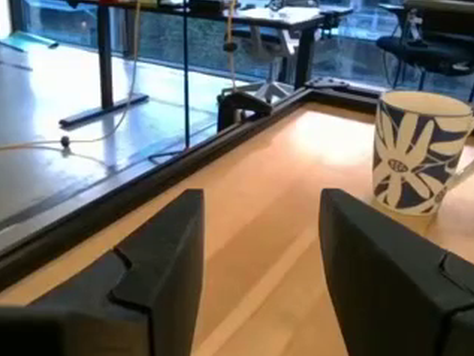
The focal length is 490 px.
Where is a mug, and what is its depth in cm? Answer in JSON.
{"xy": [428, 123], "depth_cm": 43.7}
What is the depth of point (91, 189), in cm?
220.6
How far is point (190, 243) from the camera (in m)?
0.08
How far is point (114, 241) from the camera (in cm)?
42.6
